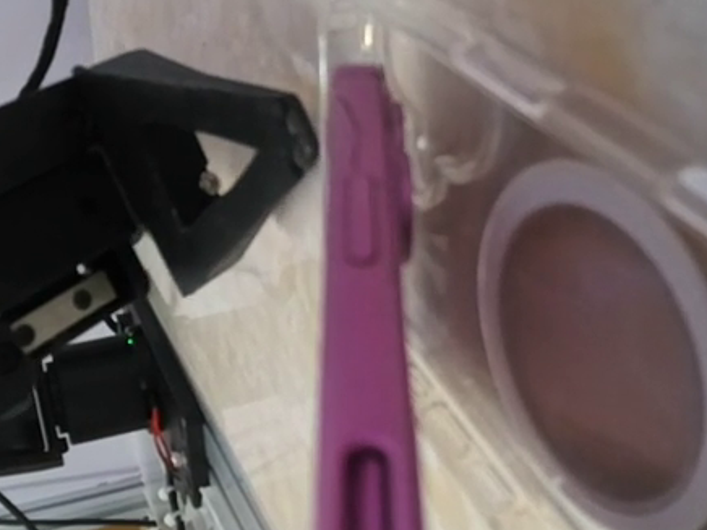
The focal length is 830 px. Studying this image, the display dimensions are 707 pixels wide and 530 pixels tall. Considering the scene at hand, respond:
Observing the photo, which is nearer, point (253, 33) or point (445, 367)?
point (445, 367)

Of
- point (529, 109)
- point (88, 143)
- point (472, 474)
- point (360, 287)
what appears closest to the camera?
point (360, 287)

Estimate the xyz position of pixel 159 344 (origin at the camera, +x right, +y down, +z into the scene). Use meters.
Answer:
(-0.114, 0.047, 0.480)

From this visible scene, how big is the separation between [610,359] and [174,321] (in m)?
0.368

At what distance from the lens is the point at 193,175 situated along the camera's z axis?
218 mm

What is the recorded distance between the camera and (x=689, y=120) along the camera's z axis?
0.300 feet

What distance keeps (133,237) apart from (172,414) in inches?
9.71

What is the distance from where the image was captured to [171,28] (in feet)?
1.097

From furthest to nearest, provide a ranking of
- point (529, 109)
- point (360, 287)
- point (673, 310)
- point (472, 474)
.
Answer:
point (472, 474) → point (529, 109) → point (673, 310) → point (360, 287)

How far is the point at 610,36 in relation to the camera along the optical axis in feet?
0.331

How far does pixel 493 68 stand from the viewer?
0.127m

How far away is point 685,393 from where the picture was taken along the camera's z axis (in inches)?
3.97

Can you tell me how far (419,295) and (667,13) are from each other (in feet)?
0.283

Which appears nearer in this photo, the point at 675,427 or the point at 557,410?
the point at 675,427

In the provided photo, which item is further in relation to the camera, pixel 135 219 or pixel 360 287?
pixel 135 219

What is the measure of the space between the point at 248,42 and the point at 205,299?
6.13 inches

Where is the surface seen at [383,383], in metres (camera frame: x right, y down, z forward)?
(0.002, 0.010, 0.068)

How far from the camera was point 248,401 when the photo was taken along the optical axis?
0.325m

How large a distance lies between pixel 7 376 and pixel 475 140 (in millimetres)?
127

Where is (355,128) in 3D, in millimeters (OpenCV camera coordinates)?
(0, -17, 105)

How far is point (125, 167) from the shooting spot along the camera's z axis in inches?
8.58

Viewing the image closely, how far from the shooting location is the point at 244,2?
23.7 centimetres
